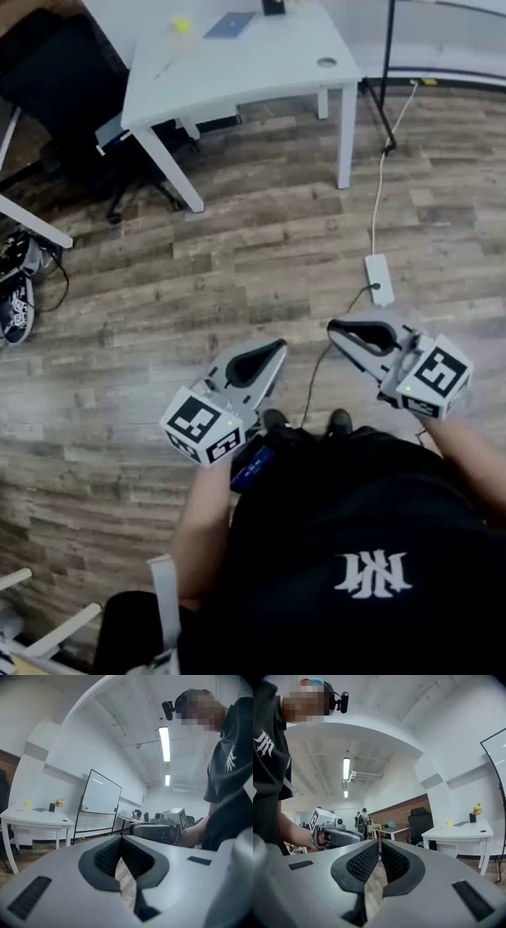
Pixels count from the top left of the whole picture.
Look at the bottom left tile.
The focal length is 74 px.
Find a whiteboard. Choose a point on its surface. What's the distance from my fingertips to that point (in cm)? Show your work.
Where the fingertips would meet: at (125, 833), depth: about 11.0 cm
Whiteboard: at (102, 793), depth: about 173.6 cm
Ahead = object depth - fingertip depth = 173.6 - 11.0 = 162.6 cm
Right of the fingertips: about -45.8 cm
Down from the fingertips: about -18.2 cm
Straight-line distance = sqrt(ahead^2 + right^2 + down^2) = sqrt(162.6^2 + (-45.8)^2 + (-18.2)^2) = 169.9 cm
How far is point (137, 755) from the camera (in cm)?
263.9
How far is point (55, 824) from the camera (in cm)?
61.1
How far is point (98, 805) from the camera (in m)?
1.682
